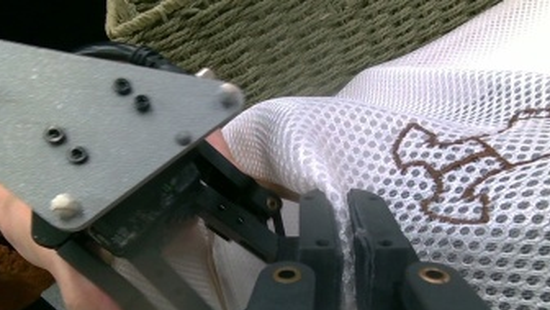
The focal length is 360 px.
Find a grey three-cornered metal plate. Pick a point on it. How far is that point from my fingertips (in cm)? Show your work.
Where the fingertips would meet: pixel (335, 217), depth ≈ 11.2 cm
Grey three-cornered metal plate: pixel (33, 91), depth ≈ 8.5 cm
Ahead = object depth − fingertip depth = 8.5 − 11.2 = -2.7 cm
Right of the fingertips ≈ -7.5 cm
Down from the fingertips ≈ -3.2 cm
Total distance = √(ahead² + right² + down²) = √((-2.7)² + (-7.5)² + (-3.2)²) = 8.6 cm
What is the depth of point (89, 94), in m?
0.089
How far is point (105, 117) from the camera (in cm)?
8.9
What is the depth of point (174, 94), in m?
0.097
